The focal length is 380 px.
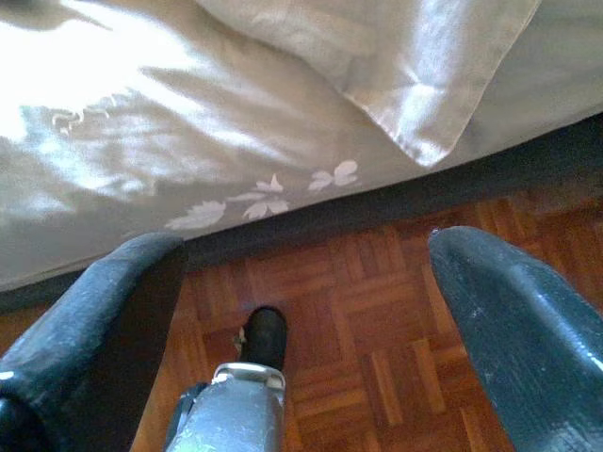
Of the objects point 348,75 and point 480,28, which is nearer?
point 480,28

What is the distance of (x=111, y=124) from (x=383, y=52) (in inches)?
7.09

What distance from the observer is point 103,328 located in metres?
0.061

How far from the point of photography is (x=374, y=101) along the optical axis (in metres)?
0.229

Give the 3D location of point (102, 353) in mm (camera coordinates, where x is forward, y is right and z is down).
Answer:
(60, -32, 21)

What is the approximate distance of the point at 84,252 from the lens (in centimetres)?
34.9

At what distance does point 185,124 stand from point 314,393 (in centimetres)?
57.9

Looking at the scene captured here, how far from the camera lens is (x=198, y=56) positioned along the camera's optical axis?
9.43 inches

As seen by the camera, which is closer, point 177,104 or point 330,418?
point 177,104

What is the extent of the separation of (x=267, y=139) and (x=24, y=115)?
6.21 inches

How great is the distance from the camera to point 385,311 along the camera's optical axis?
0.684 m

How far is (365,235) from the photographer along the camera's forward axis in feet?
2.267

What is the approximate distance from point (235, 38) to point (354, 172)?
0.138m

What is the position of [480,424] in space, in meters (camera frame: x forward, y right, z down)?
(0.680, 0.330, 0.368)

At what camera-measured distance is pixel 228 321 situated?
2.231 feet

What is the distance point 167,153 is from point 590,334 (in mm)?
260

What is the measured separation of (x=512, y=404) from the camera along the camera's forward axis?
0.069 meters

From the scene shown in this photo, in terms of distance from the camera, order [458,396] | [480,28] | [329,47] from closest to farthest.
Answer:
1. [480,28]
2. [329,47]
3. [458,396]

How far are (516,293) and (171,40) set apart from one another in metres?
0.244

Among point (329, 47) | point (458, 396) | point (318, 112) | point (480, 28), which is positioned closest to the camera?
point (480, 28)

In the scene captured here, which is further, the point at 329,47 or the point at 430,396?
the point at 430,396

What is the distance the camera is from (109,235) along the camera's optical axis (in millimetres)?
333

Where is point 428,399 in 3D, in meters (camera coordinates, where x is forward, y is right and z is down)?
(0.678, 0.234, 0.322)
